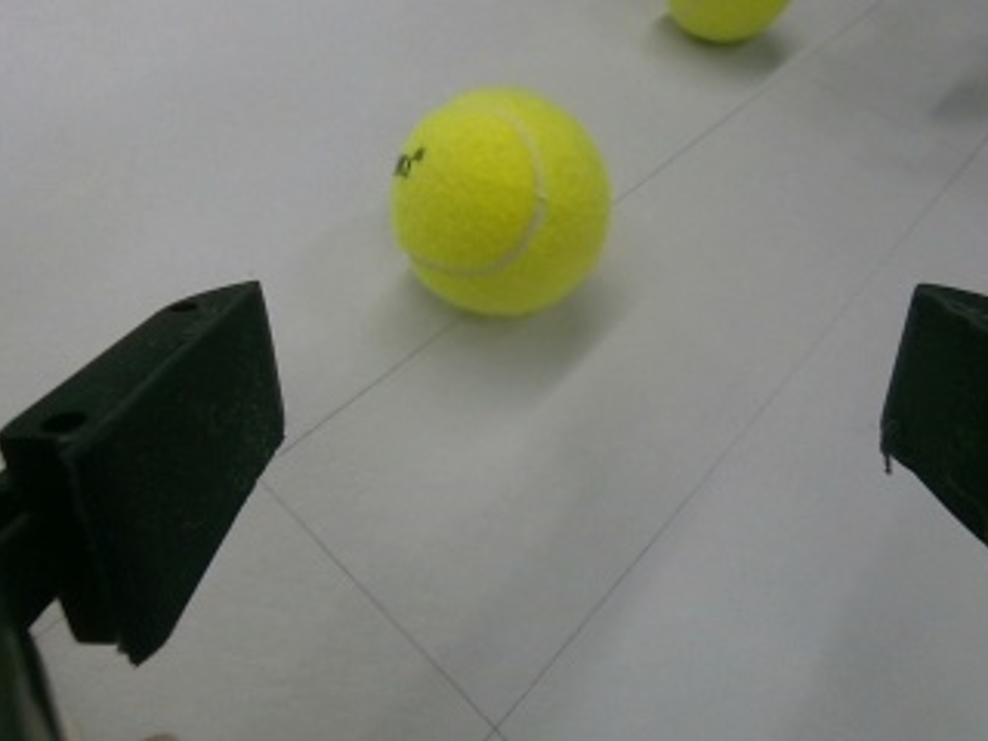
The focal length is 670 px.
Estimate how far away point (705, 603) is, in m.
0.170
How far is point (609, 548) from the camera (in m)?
0.177
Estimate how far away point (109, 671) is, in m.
0.149
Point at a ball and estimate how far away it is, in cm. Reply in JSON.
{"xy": [501, 199], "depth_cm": 17.5}
